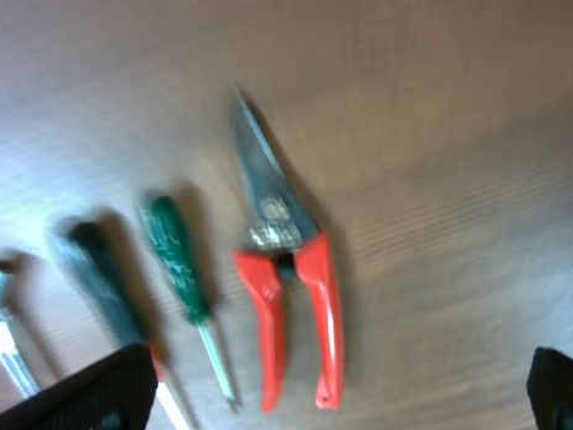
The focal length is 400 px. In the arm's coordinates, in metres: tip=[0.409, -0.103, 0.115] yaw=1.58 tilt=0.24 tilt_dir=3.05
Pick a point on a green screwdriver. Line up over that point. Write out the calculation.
Green screwdriver: at (164, 224)
Spot straight below the gripper: (337, 241)
Error right in the picture ≈ -0.087 m
Error up in the picture ≈ 0.013 m
Picture right, in the arm's axes = (cos(yaw), sin(yaw)) = (cos(1.58), sin(1.58)) = (-0.009, 1.000)
Picture up, in the arm's axes = (-sin(yaw), cos(yaw)) = (-1.000, -0.009)
Move = error right * picture right + error up * picture up = -0.087 * (-0.009, 1.000) + 0.013 * (-1.000, -0.009) = (-0.012, -0.087) m
Target = tip + move = (0.409, -0.103) + (-0.012, -0.087) = (0.397, -0.190) m
Length of the move = sqrt((-0.012)^2 + (-0.087)^2) = 0.088 m
Lined up before the move (within 0.02 m)? 0.088 >= 0.02, so no
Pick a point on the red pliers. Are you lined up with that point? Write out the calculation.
Red pliers: at (287, 252)
Spot straight below the gripper: (337, 241)
Error right in the picture ≈ -0.027 m
Error up in the picture ≈ -0.004 m
Picture right, in the arm's axes = (cos(yaw), sin(yaw)) = (cos(1.58), sin(1.58)) = (-0.009, 1.000)
Picture up, in the arm's axes = (-sin(yaw), cos(yaw)) = (-1.000, -0.009)
Move = error right * picture right + error up * picture up = -0.027 * (-0.009, 1.000) + (-0.004) * (-1.000, -0.009) = (0.004, -0.027) m
Target = tip + move = (0.409, -0.103) + (0.004, -0.027) = (0.413, -0.130) m
Length of the move = sqrt(0.004^2 + (-0.027)^2) = 0.027 m
Lined up (within 0.02 m)? 0.027 >= 0.02, so no
